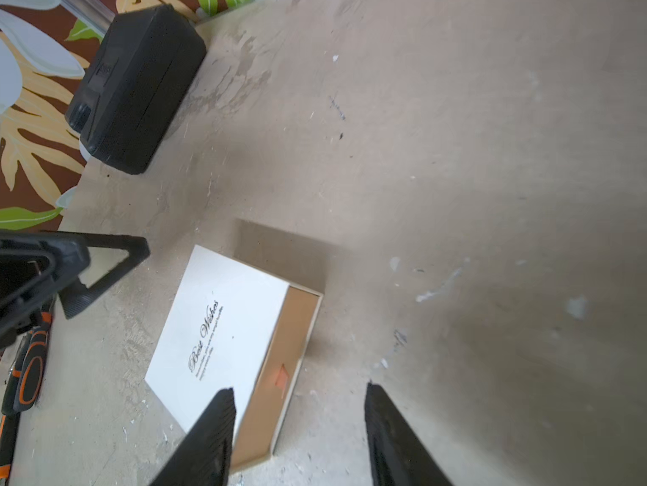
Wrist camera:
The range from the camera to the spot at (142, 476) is 8.2 in.
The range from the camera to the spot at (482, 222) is 5.6 in.
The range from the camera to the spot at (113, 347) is 10.9 in.
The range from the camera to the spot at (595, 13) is 5.7 in.
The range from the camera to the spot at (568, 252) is 4.9 in.
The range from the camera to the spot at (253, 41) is 11.9 in.
